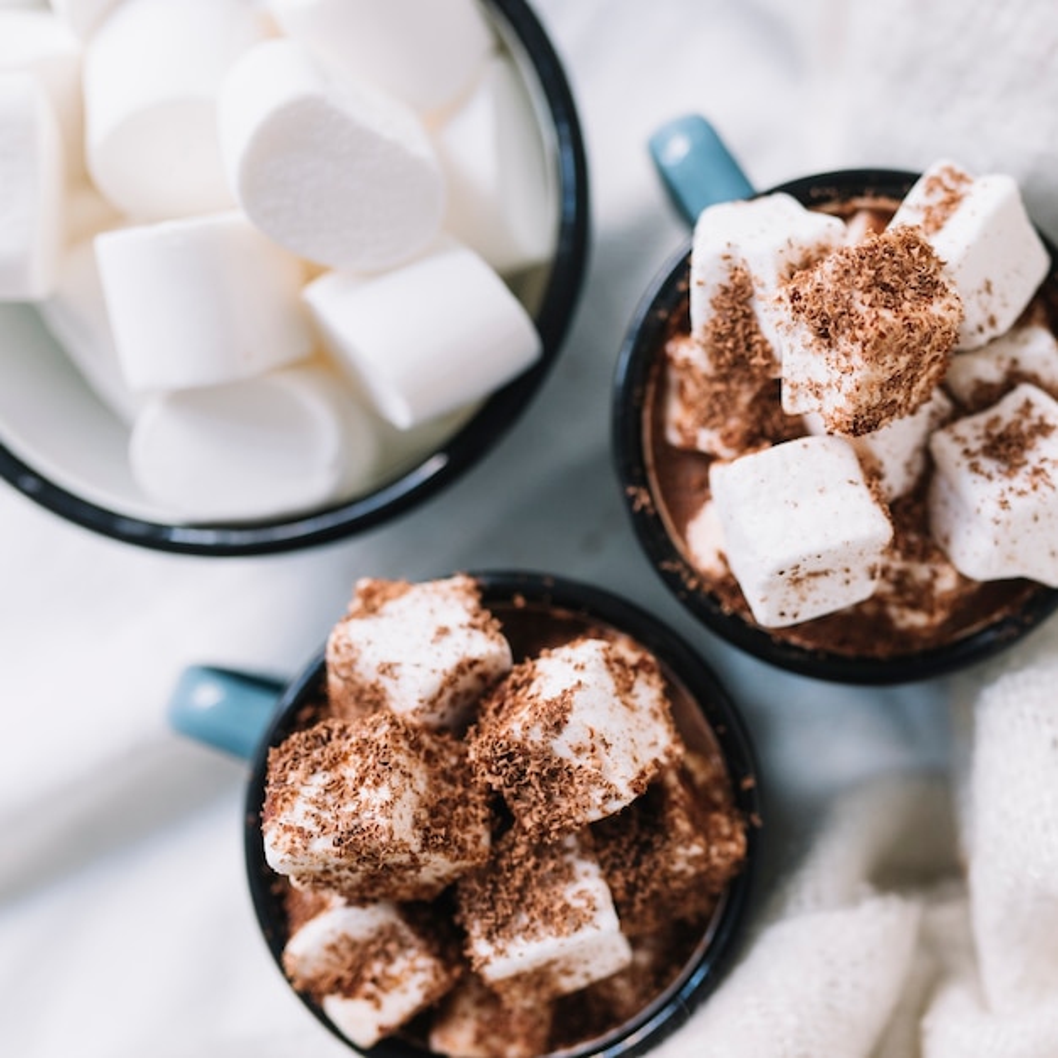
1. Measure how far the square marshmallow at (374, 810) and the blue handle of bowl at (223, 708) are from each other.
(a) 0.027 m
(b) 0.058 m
b
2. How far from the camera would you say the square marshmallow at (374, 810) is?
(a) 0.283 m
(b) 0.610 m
a
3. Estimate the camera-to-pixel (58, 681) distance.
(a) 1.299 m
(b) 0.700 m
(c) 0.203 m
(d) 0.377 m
d
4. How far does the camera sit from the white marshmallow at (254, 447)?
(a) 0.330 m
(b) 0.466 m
a
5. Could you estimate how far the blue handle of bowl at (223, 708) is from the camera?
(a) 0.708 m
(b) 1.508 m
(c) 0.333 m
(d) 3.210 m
c
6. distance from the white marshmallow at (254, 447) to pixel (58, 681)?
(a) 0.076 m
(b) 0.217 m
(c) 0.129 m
a
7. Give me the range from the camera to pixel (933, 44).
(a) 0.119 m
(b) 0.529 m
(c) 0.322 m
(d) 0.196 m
c
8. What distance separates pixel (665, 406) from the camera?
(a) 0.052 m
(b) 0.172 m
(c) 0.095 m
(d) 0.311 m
d
